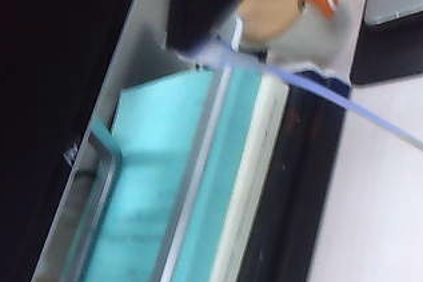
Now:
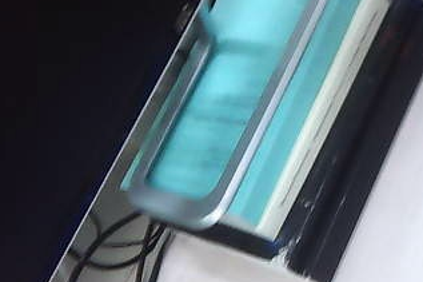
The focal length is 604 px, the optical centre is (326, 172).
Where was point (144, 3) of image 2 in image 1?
[27, 141]
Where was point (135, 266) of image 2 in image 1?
out of view
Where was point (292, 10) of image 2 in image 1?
[192, 110]
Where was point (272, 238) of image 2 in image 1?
out of view
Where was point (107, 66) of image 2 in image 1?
out of view
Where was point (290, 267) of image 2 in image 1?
out of view
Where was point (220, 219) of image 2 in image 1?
out of view
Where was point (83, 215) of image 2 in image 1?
out of view
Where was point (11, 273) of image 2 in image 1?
out of view
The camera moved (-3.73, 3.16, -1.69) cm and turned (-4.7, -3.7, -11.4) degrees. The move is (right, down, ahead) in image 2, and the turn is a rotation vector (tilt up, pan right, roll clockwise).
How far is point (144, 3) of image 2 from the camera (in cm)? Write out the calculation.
Same point in image 1: (27, 141)
Lens distortion: small
Without the rotation = (27, 141) rotated by (4.7, 3.7, 11.4) degrees = (87, 39)
Parallax in x = 87 - 144 = -57 px
Pixels from centre = 87 - 326 = -239 px
Depth = (focal length · move right - pixels from centre · move ahead) / parallax = (604 · (-3.73) - (-239) · (-1.69)) / (-57) = (-2252.92 - 403.91) / (-57) = -2656.83 / (-57) = 46.6 cm
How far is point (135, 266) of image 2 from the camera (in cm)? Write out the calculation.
Same point in image 1: out of view, so can't triangulate
Depth ≈ 67.6 cm
